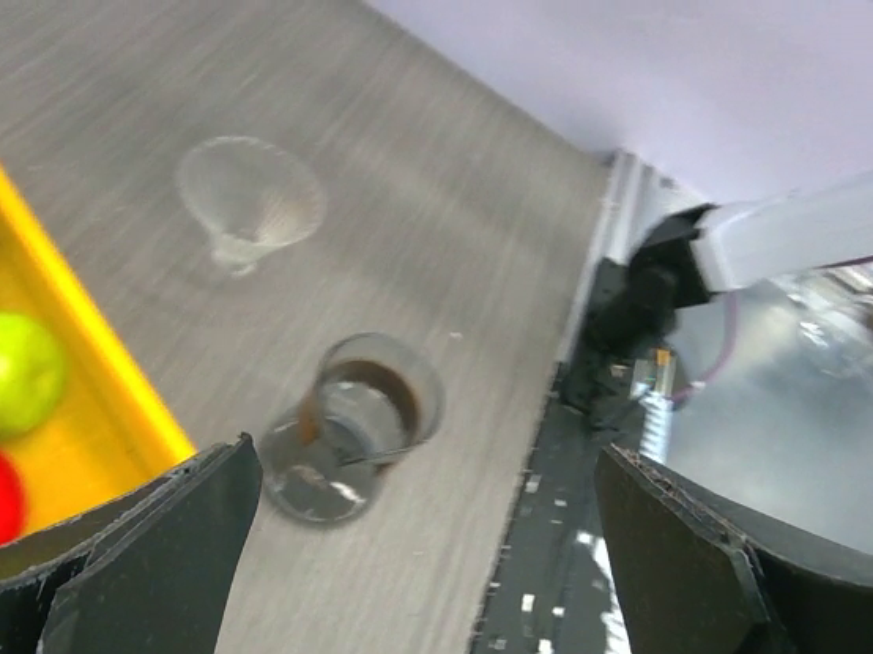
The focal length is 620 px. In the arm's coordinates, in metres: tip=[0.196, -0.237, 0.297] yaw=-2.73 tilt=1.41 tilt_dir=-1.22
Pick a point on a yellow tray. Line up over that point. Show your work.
Yellow tray: pixel (111, 437)
Going straight down, the gripper lands at: (251, 623)
Offset right in the picture ≈ -0.103 m
Offset up in the picture ≈ 0.104 m
Picture right, in the arm's axes = (cos(yaw), sin(yaw)) = (cos(-2.73), sin(-2.73)) = (-0.916, -0.400)
Picture up, in the arm's axes = (-sin(yaw), cos(yaw)) = (0.400, -0.916)
Move = offset right × picture right + offset up × picture up = -0.103 × (-0.916, -0.400) + 0.104 × (0.400, -0.916) = (0.136, -0.054) m
New position = tip + move = (0.196, -0.237) + (0.136, -0.054) = (0.332, -0.291) m
Distance to move = √(0.136² + (-0.054)²) = 0.146 m
Already lined up (within 0.02 m)? 0.146 ≥ 0.02, so no
